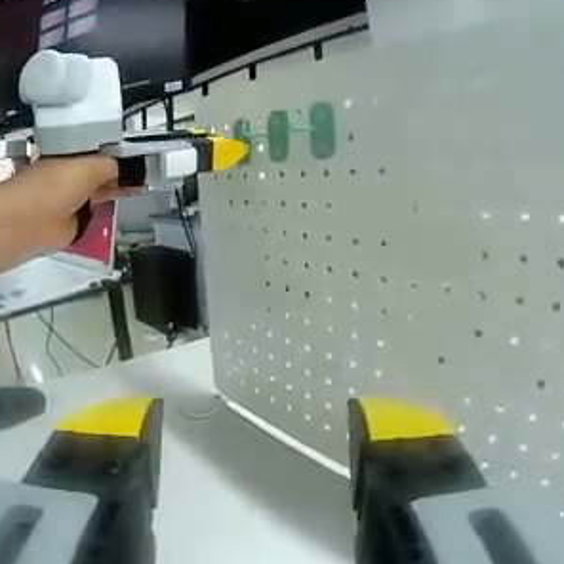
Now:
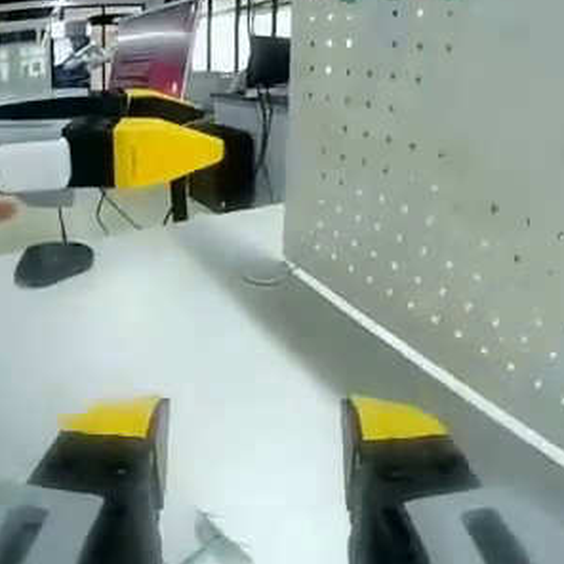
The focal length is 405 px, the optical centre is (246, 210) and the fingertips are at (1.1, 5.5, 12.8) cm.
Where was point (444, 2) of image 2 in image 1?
[321, 162]
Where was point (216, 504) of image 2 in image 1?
out of view
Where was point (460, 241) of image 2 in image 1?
[385, 350]
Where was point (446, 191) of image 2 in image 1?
[366, 307]
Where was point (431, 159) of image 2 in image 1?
[347, 279]
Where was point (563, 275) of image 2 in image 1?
[486, 367]
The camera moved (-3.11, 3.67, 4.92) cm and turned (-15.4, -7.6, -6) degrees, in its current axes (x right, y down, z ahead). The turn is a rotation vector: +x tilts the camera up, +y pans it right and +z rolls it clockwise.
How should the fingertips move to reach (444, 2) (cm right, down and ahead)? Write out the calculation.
In image 1: (321, 162)
Lens distortion: too large to triangulate
Depth ≈ 23.0 cm
Right of the camera ≈ 13.8 cm
Down from the camera ≈ -14.5 cm
Offset = (right, down, depth) − fingertips = (13.8, -14.5, 23.0) − (1.1, 5.5, 12.8) = (12.7, -20.0, 10.2) cm
Between the fingers? no
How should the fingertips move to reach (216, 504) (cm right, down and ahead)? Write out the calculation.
In image 1: out of view, so can't triangulate
Depth ≈ 19.2 cm
Right of the camera ≈ -1.8 cm
Down from the camera ≈ 17.4 cm
Offset = (right, down, depth) − fingertips = (-1.8, 17.4, 19.2) − (1.1, 5.5, 12.8) = (-2.9, 11.9, 6.4) cm
Between the fingers? no
